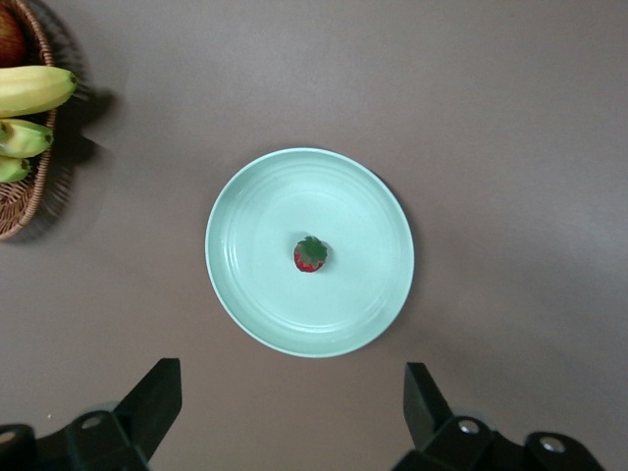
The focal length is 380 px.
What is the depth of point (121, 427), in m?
0.108
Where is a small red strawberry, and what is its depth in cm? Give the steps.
Pixel: (310, 252)
Endpoints: (297, 266), (322, 242)
Size in the image = √((322 - 297)² + (266 - 242)²) = 35 px
Physical size ≈ 3.2 cm
Depth = focal length · physical size / size in the image = 380 · 3.2 / 35 = 34.7 cm
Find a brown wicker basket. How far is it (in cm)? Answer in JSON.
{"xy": [21, 196], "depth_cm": 42.7}
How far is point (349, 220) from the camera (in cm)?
35.4
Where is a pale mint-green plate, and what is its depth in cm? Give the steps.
Pixel: (290, 195)
Endpoints: (310, 148), (310, 356)
Size in the image = 356 - 148 = 208 px
Physical size ≈ 19.8 cm
Depth = focal length · physical size / size in the image = 380 · 19.8 / 208 = 36.2 cm
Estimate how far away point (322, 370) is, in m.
0.398
